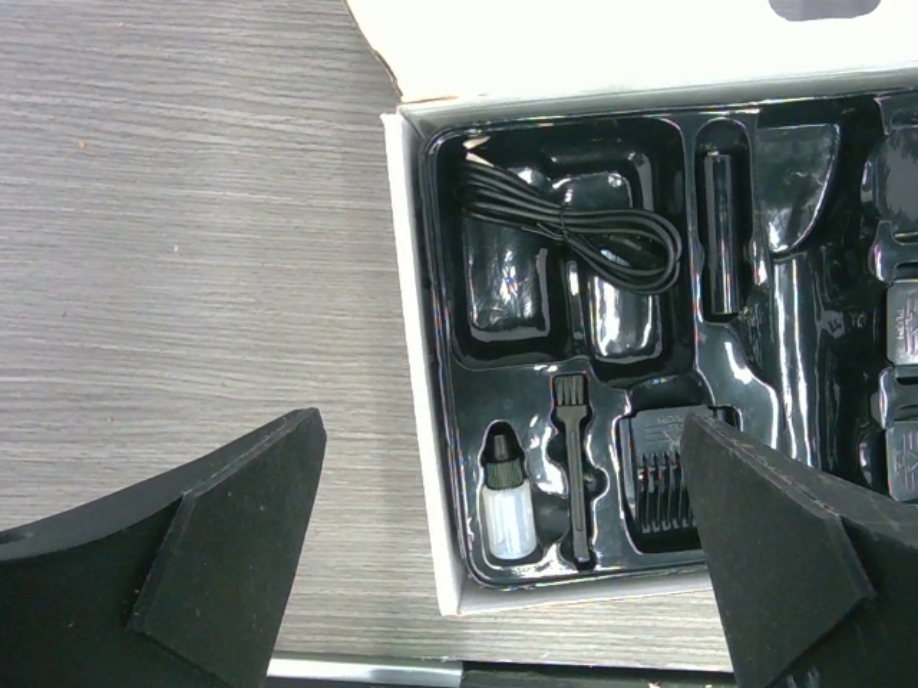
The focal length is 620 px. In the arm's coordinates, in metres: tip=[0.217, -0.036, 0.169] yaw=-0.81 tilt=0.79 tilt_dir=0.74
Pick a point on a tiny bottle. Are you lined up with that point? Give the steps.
Tiny bottle: at (505, 495)
Where the gripper would land if lowered vertically: (496, 371)
Offset right in the picture: about 0.003 m
Offset up in the picture: about -0.053 m
Picture right, in the arm's axes = (cos(yaw), sin(yaw)) = (cos(-0.81), sin(-0.81)) = (0.689, -0.724)
Picture up, in the arm's axes = (-sin(yaw), cos(yaw)) = (0.724, 0.689)
Move = offset right * picture right + offset up * picture up = 0.003 * (0.689, -0.724) + (-0.053) * (0.724, 0.689) = (-0.036, -0.039) m
New position = tip + move = (0.217, -0.036) + (-0.036, -0.039) = (0.181, -0.075) m
Length of the move = sqrt((-0.036)^2 + (-0.039)^2) = 0.053 m
Lined up (within 0.02 m)? 0.053 >= 0.02, so no
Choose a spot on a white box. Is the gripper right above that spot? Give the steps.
White box: at (720, 50)
Where the gripper would land if lowered vertically: (496, 371)
Offset right in the picture: about 0.085 m
Offset up in the picture: about 0.123 m
Picture right, in the arm's axes = (cos(yaw), sin(yaw)) = (cos(-0.81), sin(-0.81)) = (0.689, -0.724)
Picture up, in the arm's axes = (-sin(yaw), cos(yaw)) = (0.724, 0.689)
Move = offset right * picture right + offset up * picture up = 0.085 * (0.689, -0.724) + 0.123 * (0.724, 0.689) = (0.148, 0.023) m
New position = tip + move = (0.217, -0.036) + (0.148, 0.023) = (0.365, -0.013) m
Length of the move = sqrt(0.148^2 + 0.023^2) = 0.150 m
Lined up (within 0.02 m)? 0.150 >= 0.02, so no
